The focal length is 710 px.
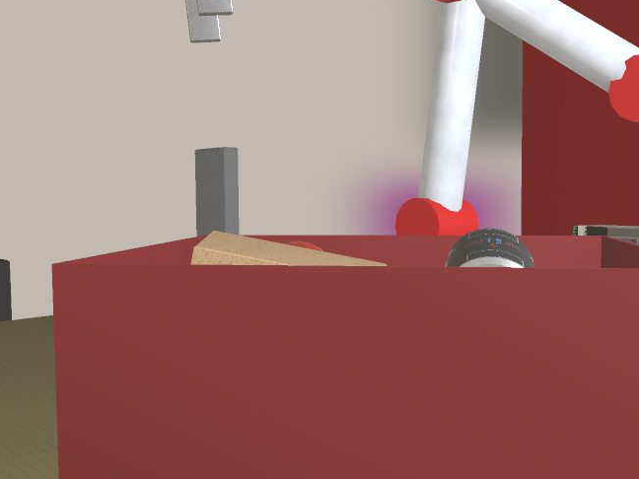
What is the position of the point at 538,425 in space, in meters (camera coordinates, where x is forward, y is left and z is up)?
(0.407, -0.126, -0.107)

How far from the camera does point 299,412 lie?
0.430 metres

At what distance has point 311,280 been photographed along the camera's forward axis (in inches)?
16.67

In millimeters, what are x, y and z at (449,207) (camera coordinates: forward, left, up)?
(1019, -187, 46)

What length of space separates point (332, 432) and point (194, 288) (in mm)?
121

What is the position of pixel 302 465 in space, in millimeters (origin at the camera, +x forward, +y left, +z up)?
(432, 10, -138)

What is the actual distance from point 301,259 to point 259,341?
0.365ft

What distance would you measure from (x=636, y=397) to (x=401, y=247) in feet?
1.103

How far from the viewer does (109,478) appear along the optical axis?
0.454m

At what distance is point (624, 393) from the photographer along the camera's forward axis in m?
0.397

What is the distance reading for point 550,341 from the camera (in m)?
0.402

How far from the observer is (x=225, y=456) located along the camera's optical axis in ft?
1.444

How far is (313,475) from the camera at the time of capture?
16.99 inches

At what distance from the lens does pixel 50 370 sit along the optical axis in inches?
34.14

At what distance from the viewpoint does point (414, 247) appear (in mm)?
706

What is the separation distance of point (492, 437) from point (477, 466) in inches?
0.78
